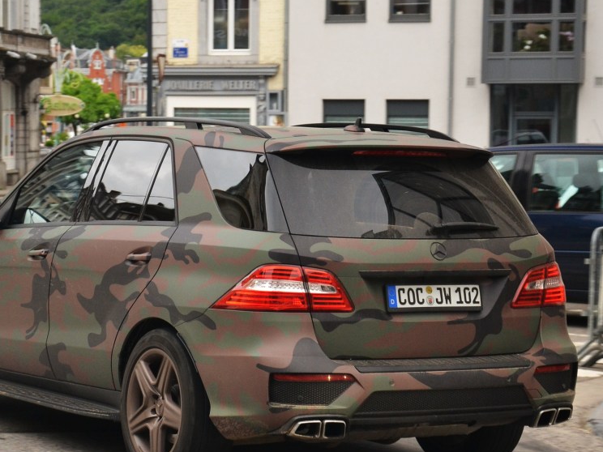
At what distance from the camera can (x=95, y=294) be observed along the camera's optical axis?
256 inches

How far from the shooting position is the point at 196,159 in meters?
6.30

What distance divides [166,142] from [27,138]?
194 feet

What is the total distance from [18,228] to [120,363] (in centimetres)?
139

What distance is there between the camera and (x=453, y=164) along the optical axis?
622 centimetres

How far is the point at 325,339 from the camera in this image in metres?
5.61

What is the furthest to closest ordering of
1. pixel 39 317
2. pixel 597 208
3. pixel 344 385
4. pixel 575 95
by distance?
pixel 575 95
pixel 597 208
pixel 39 317
pixel 344 385

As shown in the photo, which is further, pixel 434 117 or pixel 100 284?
pixel 434 117

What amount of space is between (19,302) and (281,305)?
6.78ft

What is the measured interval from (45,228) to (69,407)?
3.40 ft

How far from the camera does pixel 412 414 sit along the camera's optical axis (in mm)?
5648

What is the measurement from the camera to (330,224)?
19.0ft

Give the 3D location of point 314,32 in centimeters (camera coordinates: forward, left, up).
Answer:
(3520, -34, 499)

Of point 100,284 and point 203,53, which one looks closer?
point 100,284

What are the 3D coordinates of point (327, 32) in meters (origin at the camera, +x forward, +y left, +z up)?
(35.09, -0.67, 4.98)

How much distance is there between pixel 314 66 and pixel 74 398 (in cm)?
2901

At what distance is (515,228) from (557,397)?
779mm

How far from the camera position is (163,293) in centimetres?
603

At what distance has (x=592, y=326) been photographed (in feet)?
34.8

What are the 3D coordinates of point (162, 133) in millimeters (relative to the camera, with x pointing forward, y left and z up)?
(6603, 678, 453)

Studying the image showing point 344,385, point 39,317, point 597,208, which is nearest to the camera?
point 344,385

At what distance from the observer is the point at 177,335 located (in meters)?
5.98

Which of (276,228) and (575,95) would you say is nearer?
(276,228)
